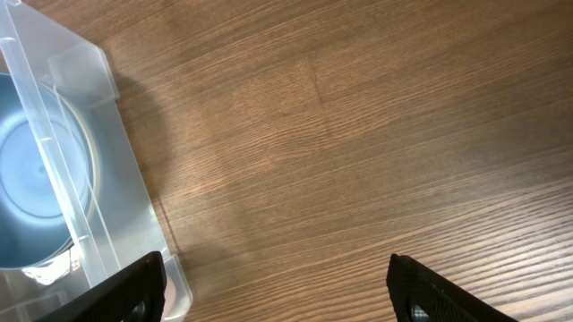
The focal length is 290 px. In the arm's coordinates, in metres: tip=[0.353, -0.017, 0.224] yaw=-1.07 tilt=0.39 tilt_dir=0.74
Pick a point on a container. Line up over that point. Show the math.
Container: pixel (96, 202)
Spot straight below the gripper: (305, 181)
Offset right in the image ≈ -0.186 m
Offset up in the image ≈ -0.013 m
Image right, in the arm's axes = (cos(yaw), sin(yaw)) = (cos(-1.07), sin(-1.07)) = (0.480, -0.877)
Image up, in the arm's axes = (-sin(yaw), cos(yaw)) = (0.877, 0.480)
Move = offset right · image right + offset up · image up = -0.186 · (0.480, -0.877) + (-0.013) · (0.877, 0.480) = (-0.101, 0.157) m
Target = tip + move = (0.353, -0.017) + (-0.101, 0.157) = (0.252, 0.140) m
Distance to move = √((-0.101)² + 0.157²) = 0.187 m
Lined up to begin with (within 0.02 m)? 0.187 ≥ 0.02, so no
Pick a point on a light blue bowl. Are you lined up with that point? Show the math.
Light blue bowl: pixel (34, 233)
Spot straight below the gripper: (305, 181)
Offset right in the image ≈ -0.312 m
Offset up in the image ≈ -0.065 m
Image right, in the arm's axes = (cos(yaw), sin(yaw)) = (cos(-1.07), sin(-1.07)) = (0.480, -0.877)
Image up, in the arm's axes = (-sin(yaw), cos(yaw)) = (0.877, 0.480)
Move = offset right · image right + offset up · image up = -0.312 · (0.480, -0.877) + (-0.065) · (0.877, 0.480) = (-0.207, 0.242) m
Target = tip + move = (0.353, -0.017) + (-0.207, 0.242) = (0.146, 0.225) m
Distance to move = √((-0.207)² + 0.242²) = 0.318 m
Lined up (within 0.02 m)? 0.318 ≥ 0.02, so no
